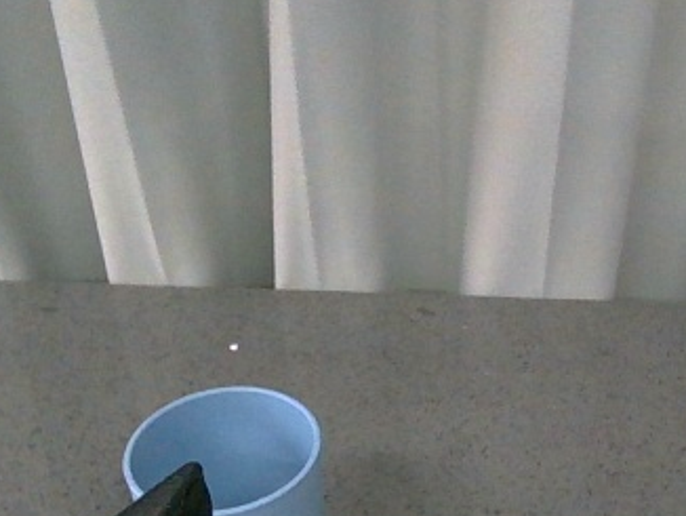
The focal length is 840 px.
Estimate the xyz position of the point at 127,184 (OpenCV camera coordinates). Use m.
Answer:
(-0.153, -0.052, 0.642)

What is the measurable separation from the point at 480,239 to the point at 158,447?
336 mm

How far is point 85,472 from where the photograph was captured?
50.4cm

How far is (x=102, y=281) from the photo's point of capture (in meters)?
0.740

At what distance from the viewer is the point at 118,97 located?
0.598 metres

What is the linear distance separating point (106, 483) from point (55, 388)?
112 millimetres

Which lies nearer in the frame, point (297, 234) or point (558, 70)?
point (558, 70)

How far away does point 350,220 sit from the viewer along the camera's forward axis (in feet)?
2.104

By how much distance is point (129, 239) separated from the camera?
0.675 metres

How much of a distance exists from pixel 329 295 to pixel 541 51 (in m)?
0.253

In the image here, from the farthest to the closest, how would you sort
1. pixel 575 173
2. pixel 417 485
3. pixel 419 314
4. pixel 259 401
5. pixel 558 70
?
1. pixel 419 314
2. pixel 575 173
3. pixel 558 70
4. pixel 417 485
5. pixel 259 401

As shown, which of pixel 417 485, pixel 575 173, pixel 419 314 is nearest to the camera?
pixel 417 485

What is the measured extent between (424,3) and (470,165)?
4.61 inches

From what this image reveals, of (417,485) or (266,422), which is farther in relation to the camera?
(417,485)

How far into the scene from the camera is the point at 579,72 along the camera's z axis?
1.828 ft

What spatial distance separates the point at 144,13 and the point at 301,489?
1.216 feet

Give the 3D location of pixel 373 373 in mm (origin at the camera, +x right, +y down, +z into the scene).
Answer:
(21, 79, 576)

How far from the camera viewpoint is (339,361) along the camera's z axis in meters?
0.592

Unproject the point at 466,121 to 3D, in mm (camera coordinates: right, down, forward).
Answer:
(89, -98, 607)

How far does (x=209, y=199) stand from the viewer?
0.674m

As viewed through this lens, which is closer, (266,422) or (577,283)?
(266,422)

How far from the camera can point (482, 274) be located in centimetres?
65.4

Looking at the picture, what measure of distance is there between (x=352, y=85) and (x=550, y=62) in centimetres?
13.4
